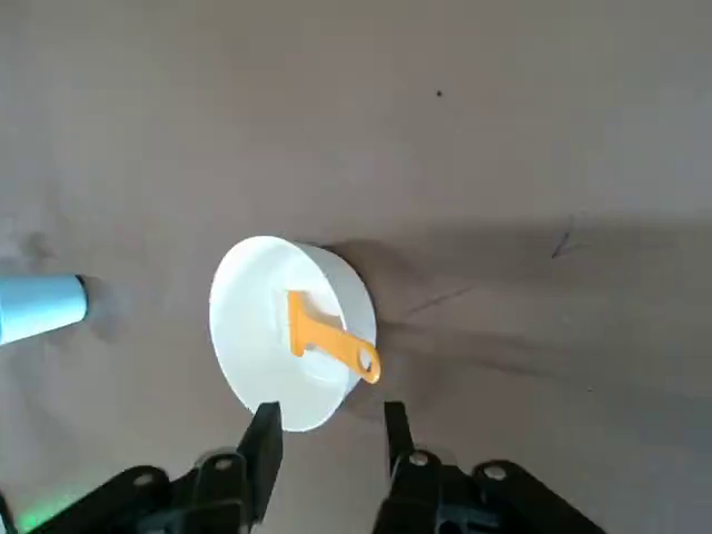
<question>Depth estimate for the surface at 678,214, please. In millimetres, please.</question>
<answer>About 174 millimeters.</answer>
<question>What's the straight distance from the surface at 678,214 over to the surface at 635,502? In millimetres, please.</question>
<answer>About 132 millimeters.</answer>
<question>How much is the distance from the surface at 97,511 to the surface at 355,359? In millimetres, please.</question>
<answer>About 133 millimeters.</answer>
